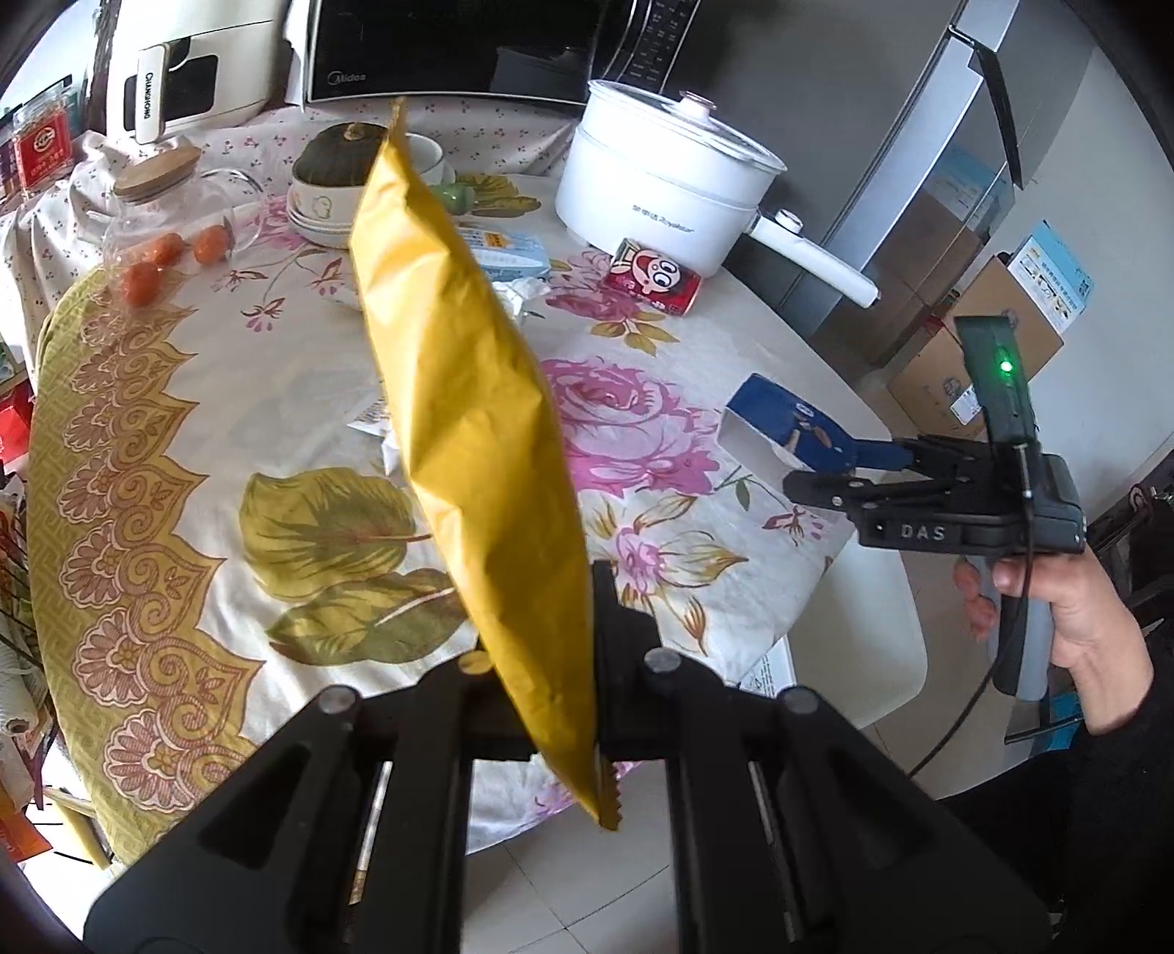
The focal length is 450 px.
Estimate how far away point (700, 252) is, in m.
0.42
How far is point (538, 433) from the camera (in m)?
0.06
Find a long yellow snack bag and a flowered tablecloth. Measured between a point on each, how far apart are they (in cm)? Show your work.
Long yellow snack bag: at (456, 382), depth: about 6.0 cm
Flowered tablecloth: at (219, 456), depth: about 21.7 cm
Difference in the image plane: about 19.8 cm
Depth difference = 21.7 - 6.0 = 15.7 cm
Straight-line distance = sqrt(difference in the image plane^2 + depth difference^2) = sqrt(19.8^2 + 15.7^2) = 25.3 cm
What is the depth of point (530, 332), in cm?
34.7
